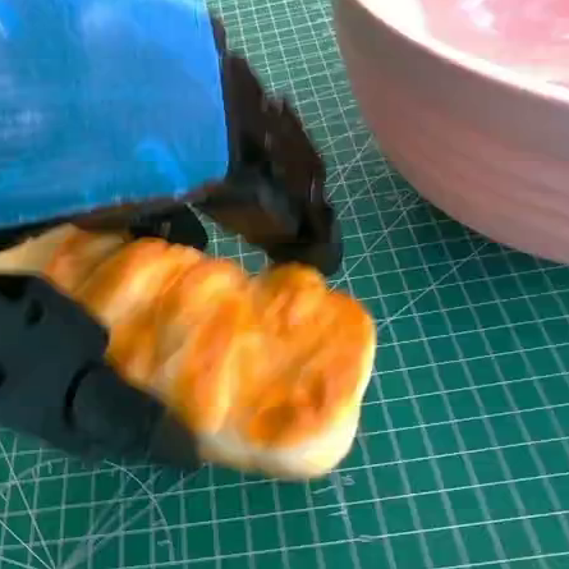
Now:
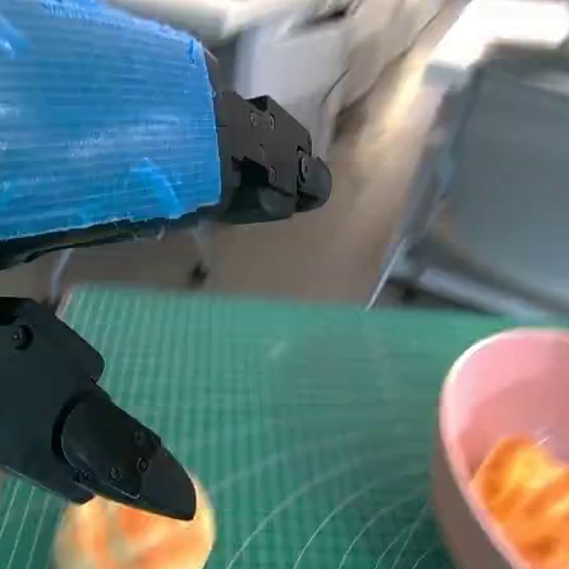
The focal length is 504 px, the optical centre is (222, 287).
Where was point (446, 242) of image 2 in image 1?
out of view
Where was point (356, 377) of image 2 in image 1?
[286, 26]
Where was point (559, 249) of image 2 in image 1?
out of view
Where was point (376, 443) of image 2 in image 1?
[309, 87]
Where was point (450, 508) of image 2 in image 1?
[350, 60]
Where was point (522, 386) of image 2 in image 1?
out of view
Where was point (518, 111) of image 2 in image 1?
out of view
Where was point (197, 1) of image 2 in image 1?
out of view
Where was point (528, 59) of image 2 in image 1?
out of view
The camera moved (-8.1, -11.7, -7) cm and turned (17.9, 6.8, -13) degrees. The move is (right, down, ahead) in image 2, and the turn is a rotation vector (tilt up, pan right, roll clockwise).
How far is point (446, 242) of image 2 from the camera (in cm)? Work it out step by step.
In image 1: out of view, so can't triangulate
Depth: about 97.7 cm
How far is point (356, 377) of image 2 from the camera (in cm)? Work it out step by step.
In image 1: (286, 26)
Lens distortion: small
With the camera's turn undone = (286, 26) rotated by (-17.9, -6.8, 13) degrees = (257, 216)
Parallax in y = 216 - 377 = -161 px
Pixels from centre = 216 - 287 = -71 px
Depth = (focal length * move down - pixels from centre * move ahead) / parallax = (504 * (-11.7) - (-71) * (-7)) / (-161) = (-5896.8 - 497) / (-161) = -6393.8 / (-161) = 39.7 cm
